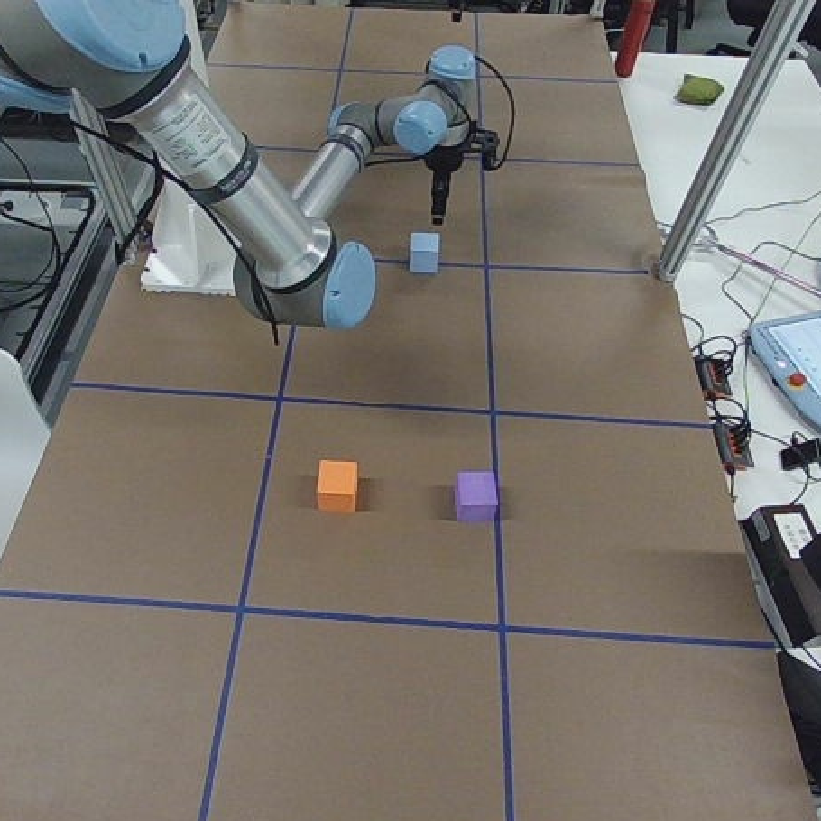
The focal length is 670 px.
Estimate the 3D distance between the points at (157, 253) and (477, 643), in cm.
104.0
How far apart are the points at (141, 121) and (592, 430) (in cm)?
89.4
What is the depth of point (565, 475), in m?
1.157
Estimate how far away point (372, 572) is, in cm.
105.5
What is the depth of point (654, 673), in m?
0.964
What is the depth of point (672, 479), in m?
1.151
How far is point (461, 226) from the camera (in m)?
1.537
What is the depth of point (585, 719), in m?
0.930
